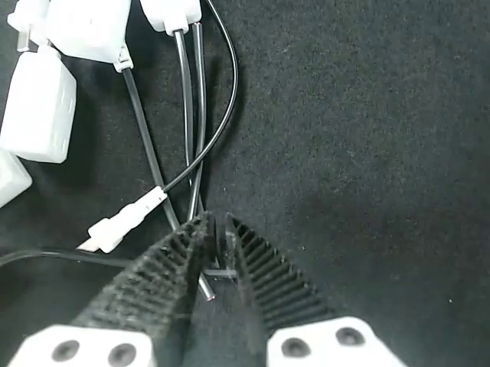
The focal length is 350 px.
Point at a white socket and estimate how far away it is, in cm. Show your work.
Location: (172, 11)
Edges: (147, 17), (200, 17)
Apparent size = 200 - 147 = 53 px
Actual size ≈ 2.6 cm
Distance from the camera = focal length · actual size / apparent size = 350 · 2.6 / 53 = 17.2 cm
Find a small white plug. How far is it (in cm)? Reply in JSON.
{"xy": [123, 222], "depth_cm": 16.8}
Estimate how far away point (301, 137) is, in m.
0.183
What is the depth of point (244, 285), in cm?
9.9
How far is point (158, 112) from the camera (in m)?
0.187
